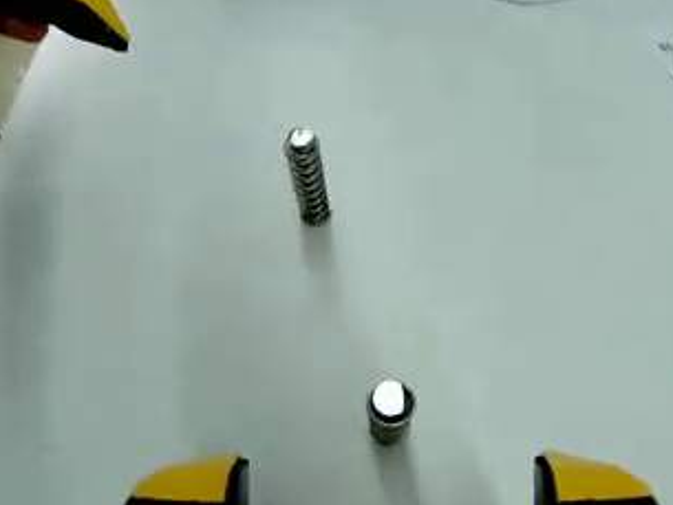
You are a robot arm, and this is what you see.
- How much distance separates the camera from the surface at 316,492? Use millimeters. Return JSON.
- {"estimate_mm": 174}
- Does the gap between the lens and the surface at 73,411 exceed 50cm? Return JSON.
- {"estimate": false}
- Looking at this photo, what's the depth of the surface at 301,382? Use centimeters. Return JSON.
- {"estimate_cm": 19.9}
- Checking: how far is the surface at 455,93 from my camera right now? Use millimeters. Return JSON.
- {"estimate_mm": 285}
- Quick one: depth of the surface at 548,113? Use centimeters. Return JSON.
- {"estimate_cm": 27.0}
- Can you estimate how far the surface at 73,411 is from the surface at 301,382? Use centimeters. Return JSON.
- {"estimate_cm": 12.0}
